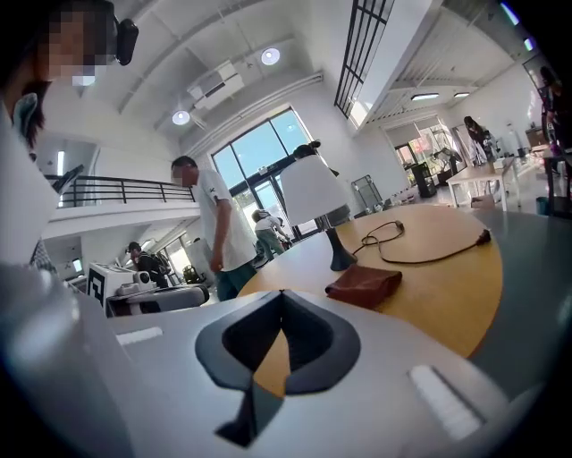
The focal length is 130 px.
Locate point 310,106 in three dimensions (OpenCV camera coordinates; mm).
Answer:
(833, -3789, 3430)

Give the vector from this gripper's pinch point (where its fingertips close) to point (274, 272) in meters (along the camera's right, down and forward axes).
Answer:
(-0.042, 0.187, 0.549)

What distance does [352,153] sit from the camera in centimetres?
344.0

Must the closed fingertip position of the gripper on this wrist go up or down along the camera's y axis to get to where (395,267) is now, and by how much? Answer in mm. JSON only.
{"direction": "down", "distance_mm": 53}

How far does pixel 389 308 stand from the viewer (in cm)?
18.4

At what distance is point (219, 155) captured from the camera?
14.535 ft

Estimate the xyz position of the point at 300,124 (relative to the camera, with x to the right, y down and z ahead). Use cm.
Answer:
(53.4, -327.7, 380.3)

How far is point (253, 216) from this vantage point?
10.018 ft

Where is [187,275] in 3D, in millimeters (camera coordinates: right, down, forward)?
(-3545, 1867, 4118)

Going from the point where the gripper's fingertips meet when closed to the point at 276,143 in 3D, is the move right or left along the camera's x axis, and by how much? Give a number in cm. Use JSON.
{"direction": "left", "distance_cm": 25.1}

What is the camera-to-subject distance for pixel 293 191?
1.232ft

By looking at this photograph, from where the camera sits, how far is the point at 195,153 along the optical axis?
13.338 ft

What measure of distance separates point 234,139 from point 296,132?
2213 millimetres

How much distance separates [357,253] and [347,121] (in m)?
4.323

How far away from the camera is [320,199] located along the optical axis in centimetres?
34.1

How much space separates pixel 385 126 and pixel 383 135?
1.195 feet

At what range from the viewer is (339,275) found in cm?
37.8

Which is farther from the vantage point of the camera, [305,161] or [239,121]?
[239,121]

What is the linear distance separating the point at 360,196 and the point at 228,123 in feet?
15.532

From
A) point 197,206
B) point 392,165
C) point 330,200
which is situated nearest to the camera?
point 330,200

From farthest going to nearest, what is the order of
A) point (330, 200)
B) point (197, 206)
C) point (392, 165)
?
point (197, 206) > point (392, 165) > point (330, 200)

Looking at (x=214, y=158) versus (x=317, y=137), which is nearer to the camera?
(x=317, y=137)

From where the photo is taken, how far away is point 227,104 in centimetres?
356.9

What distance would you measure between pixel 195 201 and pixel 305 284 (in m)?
5.324

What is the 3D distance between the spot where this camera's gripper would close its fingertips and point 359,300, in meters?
0.210

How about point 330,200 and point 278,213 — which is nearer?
point 330,200

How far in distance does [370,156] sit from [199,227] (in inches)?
244.22
